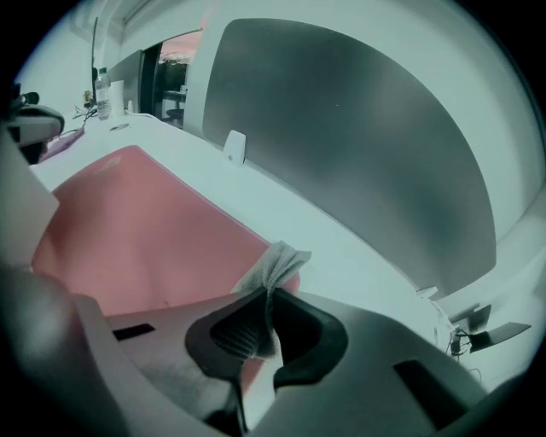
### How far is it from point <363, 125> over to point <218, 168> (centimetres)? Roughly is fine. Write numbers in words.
Twenty-two centimetres.

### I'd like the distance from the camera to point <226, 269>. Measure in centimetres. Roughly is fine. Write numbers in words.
Eleven centimetres.

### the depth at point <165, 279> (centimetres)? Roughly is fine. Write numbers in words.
Nine centimetres.

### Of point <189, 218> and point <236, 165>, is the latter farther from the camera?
Yes.

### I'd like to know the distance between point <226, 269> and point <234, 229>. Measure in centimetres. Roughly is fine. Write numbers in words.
Five centimetres.

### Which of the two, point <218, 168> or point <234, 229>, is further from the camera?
Point <218, 168>.

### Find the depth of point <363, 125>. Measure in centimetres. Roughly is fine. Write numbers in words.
Twelve centimetres.

